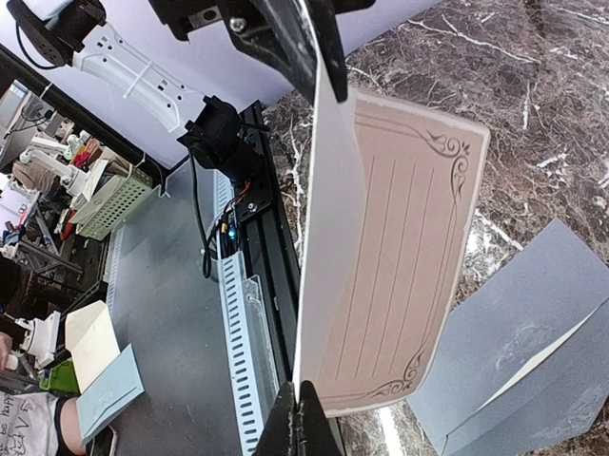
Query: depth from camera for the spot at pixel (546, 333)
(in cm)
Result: 20.7
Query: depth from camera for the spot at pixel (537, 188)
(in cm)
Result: 26.7
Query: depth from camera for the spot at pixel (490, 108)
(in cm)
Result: 33.7
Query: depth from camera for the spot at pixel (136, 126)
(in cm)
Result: 64.0
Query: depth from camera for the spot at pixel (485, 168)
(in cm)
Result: 31.2
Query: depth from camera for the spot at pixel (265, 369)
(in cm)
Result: 35.0
